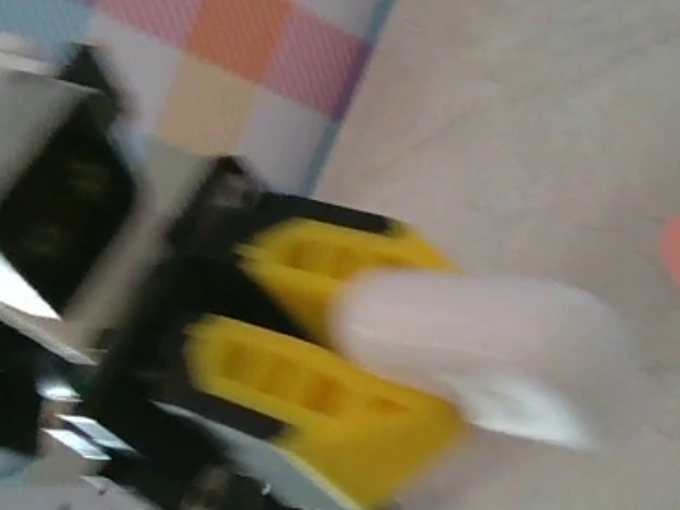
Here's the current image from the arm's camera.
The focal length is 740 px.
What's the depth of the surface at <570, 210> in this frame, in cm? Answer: 47.3 cm
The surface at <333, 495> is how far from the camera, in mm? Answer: 169 mm
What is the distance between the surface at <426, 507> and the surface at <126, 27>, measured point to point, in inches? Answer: 19.5 in
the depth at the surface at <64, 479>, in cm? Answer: 46.7 cm
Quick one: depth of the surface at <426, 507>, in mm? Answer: 496 mm
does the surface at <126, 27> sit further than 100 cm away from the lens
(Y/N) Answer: N
